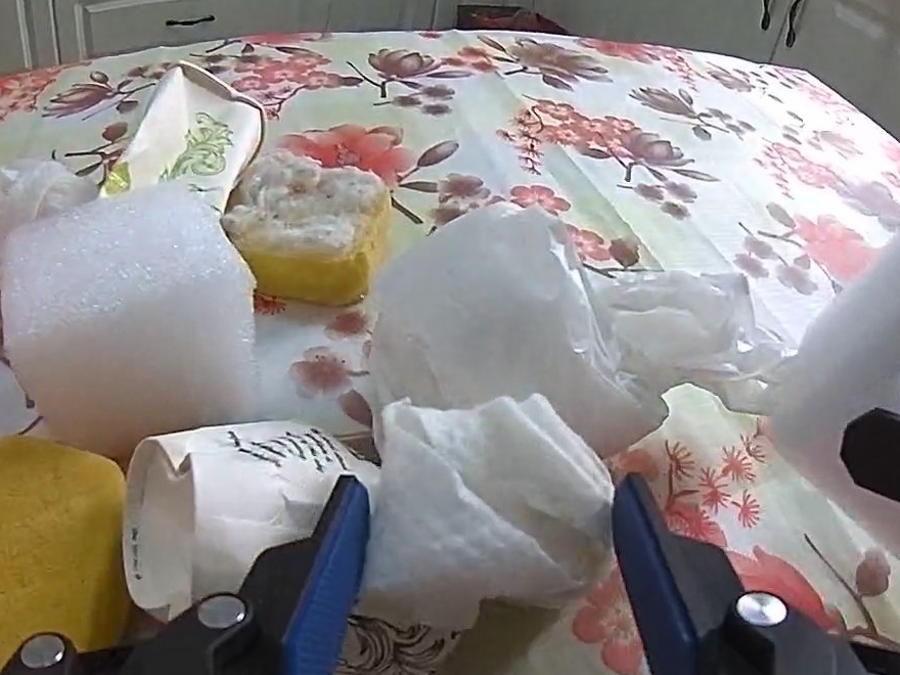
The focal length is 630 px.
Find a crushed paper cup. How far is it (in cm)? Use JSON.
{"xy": [196, 132], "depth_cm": 22.2}
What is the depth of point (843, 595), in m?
0.178
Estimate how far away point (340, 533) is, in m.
0.101
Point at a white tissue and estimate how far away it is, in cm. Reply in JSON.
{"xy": [492, 501], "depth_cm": 12.3}
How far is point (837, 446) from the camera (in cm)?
12.3
